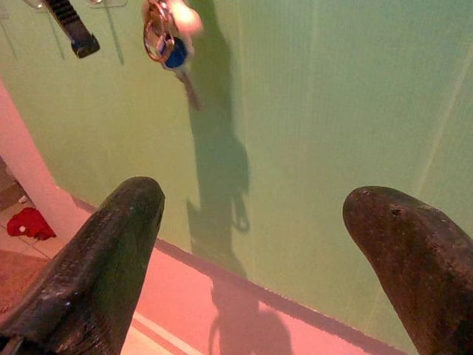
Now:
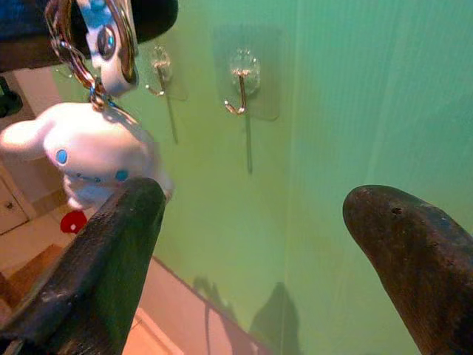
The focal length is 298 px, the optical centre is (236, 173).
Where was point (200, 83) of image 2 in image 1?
out of view
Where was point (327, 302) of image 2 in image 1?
[294, 186]
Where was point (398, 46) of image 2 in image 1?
out of view
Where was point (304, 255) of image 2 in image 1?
[266, 142]
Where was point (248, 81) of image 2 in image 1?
out of view
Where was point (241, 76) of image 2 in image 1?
out of view
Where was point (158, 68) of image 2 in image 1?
out of view
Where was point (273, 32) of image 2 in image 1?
out of view
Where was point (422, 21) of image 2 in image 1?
out of view
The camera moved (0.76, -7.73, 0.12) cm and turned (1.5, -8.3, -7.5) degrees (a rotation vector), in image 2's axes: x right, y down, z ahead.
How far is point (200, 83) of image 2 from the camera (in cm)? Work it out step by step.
In image 1: out of view, so can't triangulate
Estimated depth ≈ 23.7 cm
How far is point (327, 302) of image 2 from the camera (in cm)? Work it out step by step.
In image 1: (294, 186)
Lens distortion: small
Without the rotation = (294, 186) rotated by (-1.5, 8.3, 7.5) degrees = (338, 205)
Disparity in y = 205 - 302 = -97 px
Pixels from centre = 205 - 173 = 32 px
Depth = (focal length * move down - pixels from centre * move ahead) / disparity = (298 * (-7.73) - 32 * 0.12) / (-97) = (-2303.54 - 3.84) / (-97) = -2307.38 / (-97) = 23.8 cm
